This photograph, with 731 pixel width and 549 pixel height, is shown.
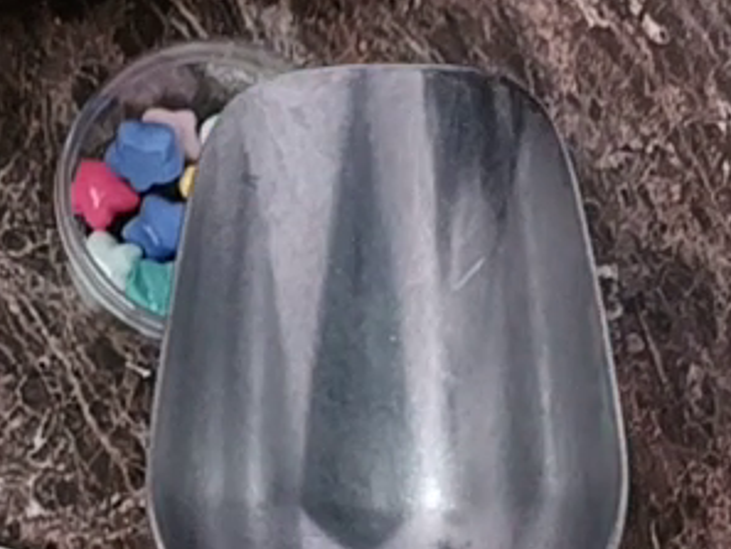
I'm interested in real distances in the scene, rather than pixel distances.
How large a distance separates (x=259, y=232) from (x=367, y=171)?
0.065 ft

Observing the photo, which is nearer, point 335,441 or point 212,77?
point 335,441

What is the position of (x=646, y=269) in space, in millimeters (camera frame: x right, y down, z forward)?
(118, -3, 343)

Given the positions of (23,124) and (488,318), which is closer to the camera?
(488,318)

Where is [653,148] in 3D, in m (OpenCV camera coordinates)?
(0.128, -0.057, 0.358)

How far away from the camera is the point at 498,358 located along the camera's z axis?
11.6 centimetres

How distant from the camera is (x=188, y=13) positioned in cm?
28.7

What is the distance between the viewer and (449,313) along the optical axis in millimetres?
121

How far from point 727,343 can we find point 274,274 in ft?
0.962

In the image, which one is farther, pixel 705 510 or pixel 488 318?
pixel 705 510

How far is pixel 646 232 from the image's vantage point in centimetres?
34.7

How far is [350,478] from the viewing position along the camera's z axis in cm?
11.0

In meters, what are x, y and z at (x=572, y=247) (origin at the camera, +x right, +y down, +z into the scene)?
(0.030, -0.004, 0.118)

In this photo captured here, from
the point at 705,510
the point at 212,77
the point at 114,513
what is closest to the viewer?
the point at 114,513

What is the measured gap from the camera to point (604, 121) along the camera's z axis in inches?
13.75

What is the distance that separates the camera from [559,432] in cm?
10.8

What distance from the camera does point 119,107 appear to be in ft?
0.846

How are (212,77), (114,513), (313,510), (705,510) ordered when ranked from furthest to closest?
(705,510) > (212,77) > (114,513) > (313,510)

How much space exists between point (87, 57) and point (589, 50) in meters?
0.212

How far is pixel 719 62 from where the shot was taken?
0.389 metres

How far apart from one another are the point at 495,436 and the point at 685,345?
262mm

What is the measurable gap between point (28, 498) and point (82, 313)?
0.197 feet

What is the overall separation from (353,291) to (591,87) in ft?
0.862
